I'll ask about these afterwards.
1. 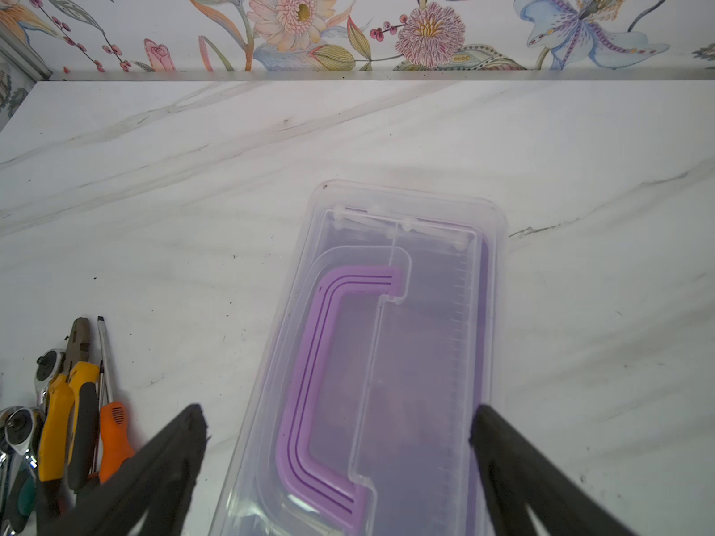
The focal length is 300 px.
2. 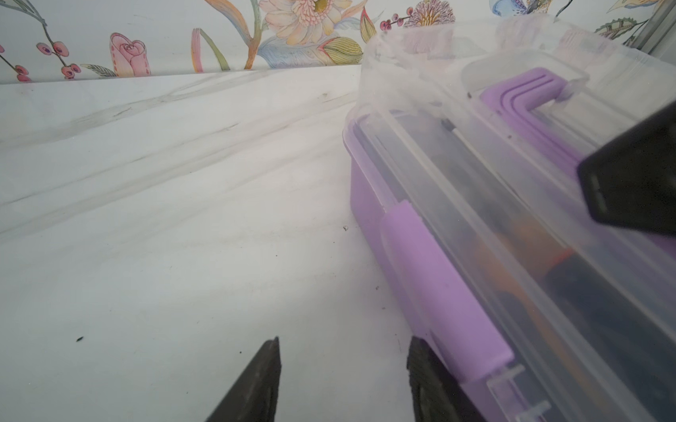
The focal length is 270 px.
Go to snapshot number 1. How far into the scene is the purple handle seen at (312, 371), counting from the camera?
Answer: 29.5 centimetres.
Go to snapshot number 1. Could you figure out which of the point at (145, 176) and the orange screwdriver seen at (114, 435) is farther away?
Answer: The point at (145, 176).
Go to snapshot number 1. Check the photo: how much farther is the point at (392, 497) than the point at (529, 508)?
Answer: 18.3 centimetres.
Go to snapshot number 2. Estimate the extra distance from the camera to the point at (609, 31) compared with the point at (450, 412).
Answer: 42.5 centimetres.
